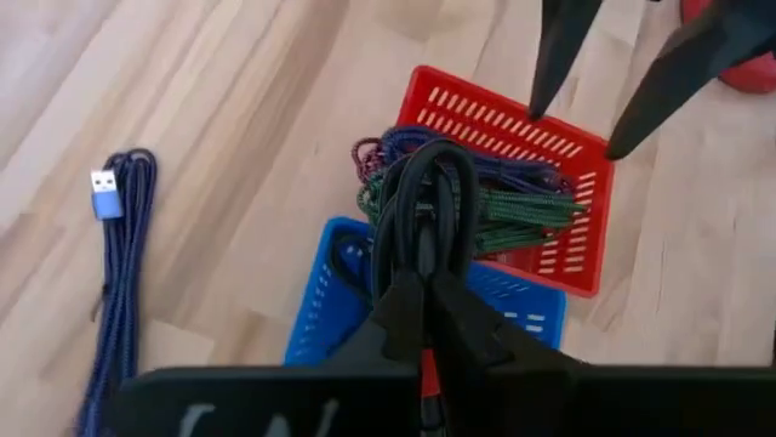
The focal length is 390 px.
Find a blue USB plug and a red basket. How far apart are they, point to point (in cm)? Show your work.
Blue USB plug: at (106, 200), depth ≈ 23.3 cm
Red basket: at (449, 105), depth ≈ 26.6 cm
Difference across the image ≈ 22.0 cm
Depth difference = 26.6 − 23.3 = 3.3 cm
Distance = √(difference across the image² + depth difference²) = √(22.0² + 3.3²) = 22.2 cm
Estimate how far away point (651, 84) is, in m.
0.147
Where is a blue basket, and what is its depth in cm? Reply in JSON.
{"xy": [529, 302], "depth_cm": 25.1}
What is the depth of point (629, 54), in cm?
37.0
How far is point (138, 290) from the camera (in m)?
0.242
